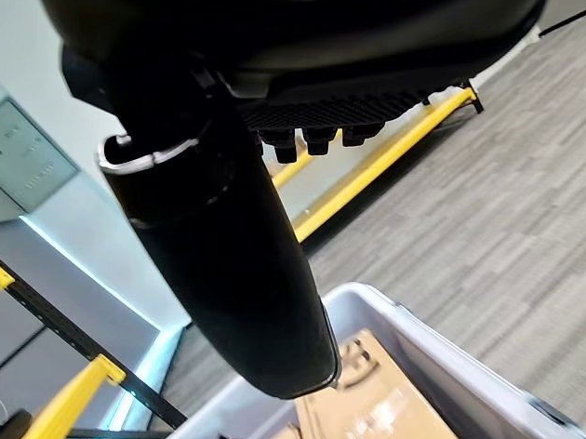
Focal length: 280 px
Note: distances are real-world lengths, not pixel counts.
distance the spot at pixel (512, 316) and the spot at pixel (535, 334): 6.8 cm.
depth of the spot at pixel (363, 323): 40.0 cm.
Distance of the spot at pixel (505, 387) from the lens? 19.1 cm.
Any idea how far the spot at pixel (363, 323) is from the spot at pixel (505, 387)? 21.6 cm.
